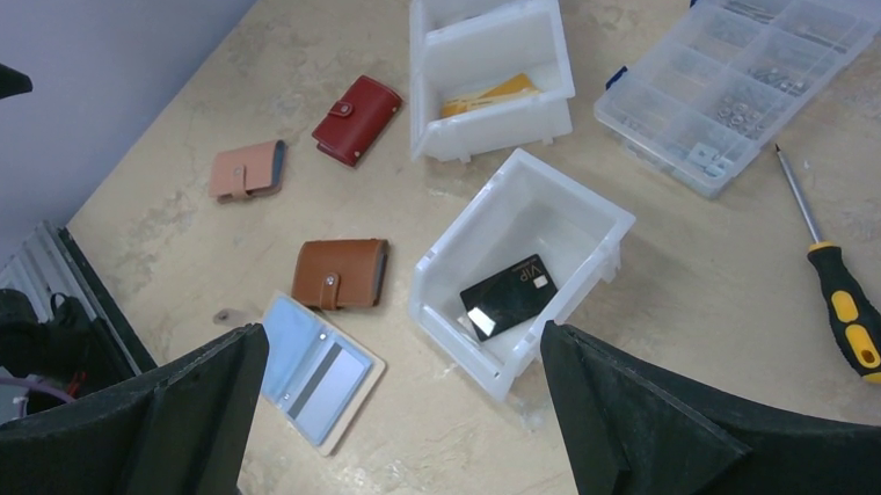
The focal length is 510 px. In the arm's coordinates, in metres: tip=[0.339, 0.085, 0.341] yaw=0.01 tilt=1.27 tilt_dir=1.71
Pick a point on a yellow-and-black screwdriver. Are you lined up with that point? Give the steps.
Yellow-and-black screwdriver: at (861, 332)
Spot straight below the gripper: (558, 403)
Offset right in the image ≈ 0.213 m
Offset up in the image ≈ 0.036 m
Image right, in the arm's axes = (cos(yaw), sin(yaw)) = (cos(0.01), sin(0.01)) = (1.000, 0.010)
Image up, in the arm's axes = (-sin(yaw), cos(yaw)) = (-0.010, 1.000)
Move = offset right × image right + offset up × image up = 0.213 × (1.000, 0.010) + 0.036 × (-0.010, 1.000) = (0.213, 0.038) m
New position = tip + move = (0.339, 0.085) + (0.213, 0.038) = (0.552, 0.123) m
Distance to move = √(0.213² + 0.038²) = 0.216 m
Lined up (within 0.02 m)? 0.216 ≥ 0.02, so no
